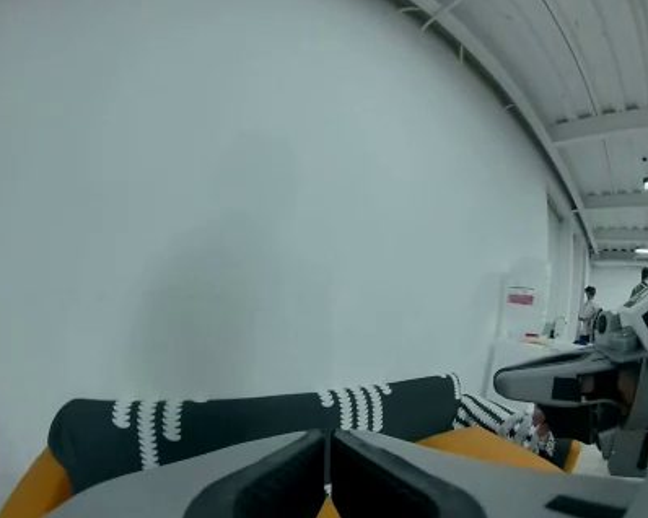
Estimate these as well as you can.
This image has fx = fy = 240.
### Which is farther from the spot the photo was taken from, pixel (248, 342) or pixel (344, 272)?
Between pixel (248, 342) and pixel (344, 272), the more distant from the lens is pixel (344, 272).

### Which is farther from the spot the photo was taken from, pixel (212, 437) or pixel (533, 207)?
Between pixel (212, 437) and pixel (533, 207), the more distant from the lens is pixel (533, 207).

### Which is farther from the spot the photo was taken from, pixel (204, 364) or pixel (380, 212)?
Between pixel (204, 364) and pixel (380, 212), the more distant from the lens is pixel (380, 212).

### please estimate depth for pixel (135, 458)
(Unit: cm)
The distance from the camera to pixel (135, 458) comes out to 39.9 cm.

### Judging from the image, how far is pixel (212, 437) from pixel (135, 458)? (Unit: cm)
The distance from pixel (212, 437) to pixel (135, 458) is 21.1 cm.

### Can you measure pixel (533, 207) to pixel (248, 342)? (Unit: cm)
Pixel (248, 342) lies at a distance from pixel (533, 207) of about 245.2 cm.

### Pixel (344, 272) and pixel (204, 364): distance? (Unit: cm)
The estimated distance from pixel (204, 364) to pixel (344, 272) is 51.7 cm.

